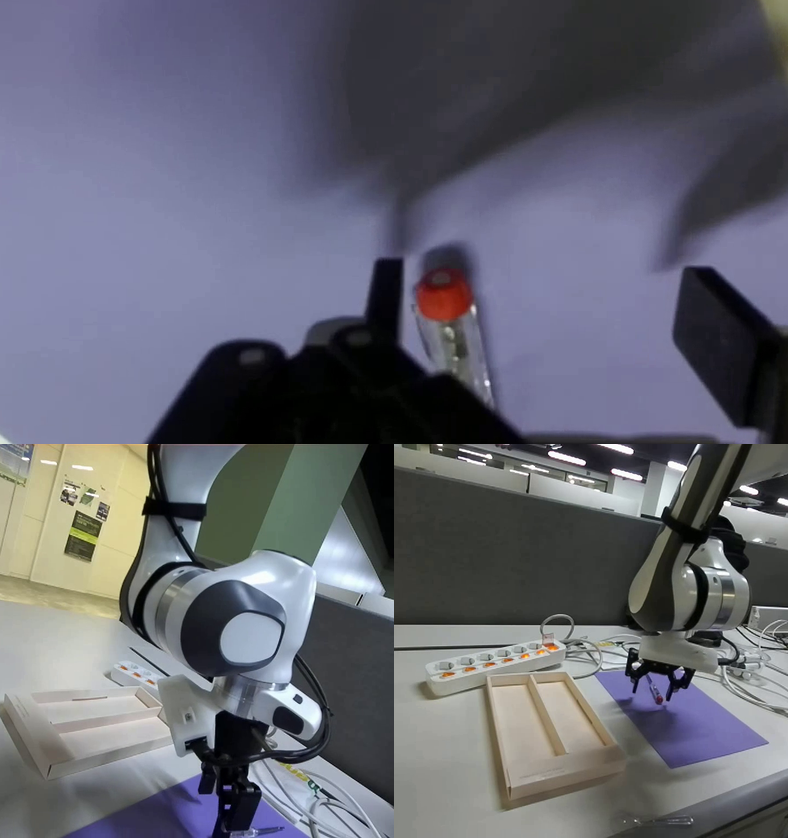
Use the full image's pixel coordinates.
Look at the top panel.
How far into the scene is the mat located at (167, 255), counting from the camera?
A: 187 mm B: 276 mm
A
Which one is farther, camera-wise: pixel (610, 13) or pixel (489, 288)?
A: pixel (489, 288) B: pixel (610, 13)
A
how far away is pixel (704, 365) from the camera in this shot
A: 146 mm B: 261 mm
A
